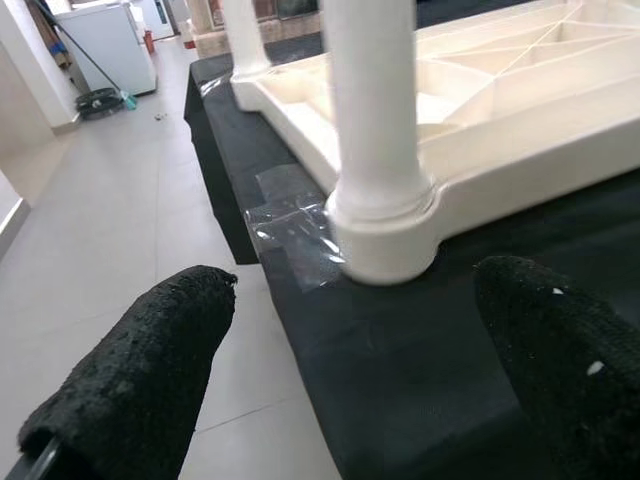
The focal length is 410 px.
Checking pixel [413, 409] against pixel [332, 201], the one with less depth is pixel [413, 409].
When pixel [361, 51] and pixel [191, 273] are compared by distance to the camera, the closer is pixel [191, 273].
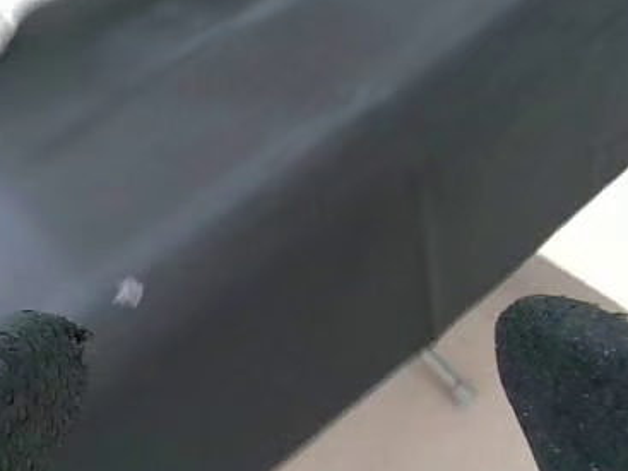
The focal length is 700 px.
Checking pixel [194, 52] against pixel [242, 180], the one with less depth is pixel [242, 180].
When pixel [563, 343] and pixel [327, 117] are compared by distance to the camera, the closer is pixel [563, 343].
